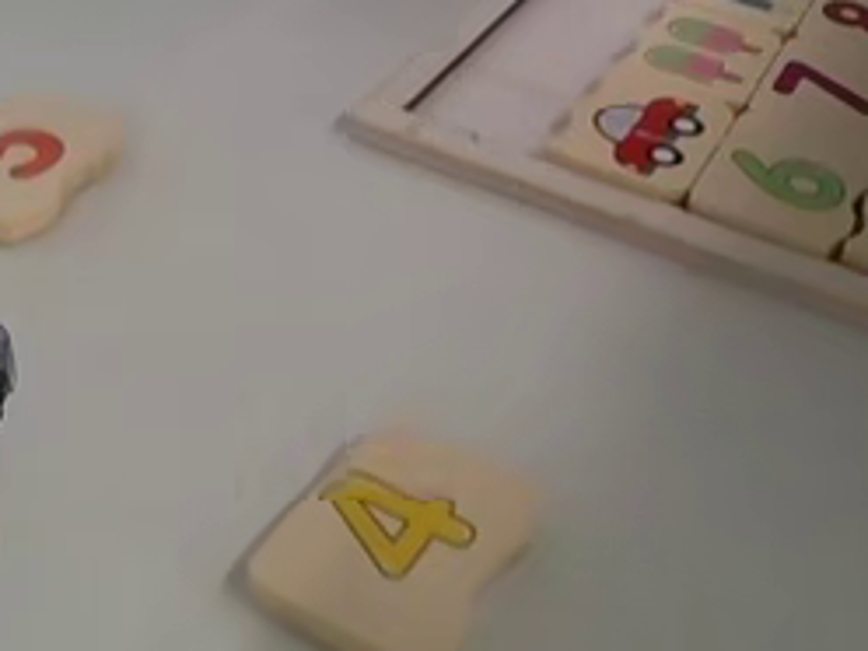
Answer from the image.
The tile located at (383, 561) and the puzzle board located at (803, 71): which one is nearer to the camera? The tile
width check, the tile located at (383, 561) vs 6cm: is it wider No
need distance the tile located at (383, 561) to the puzzle board located at (803, 71)
Give it in cm. ~15.7cm
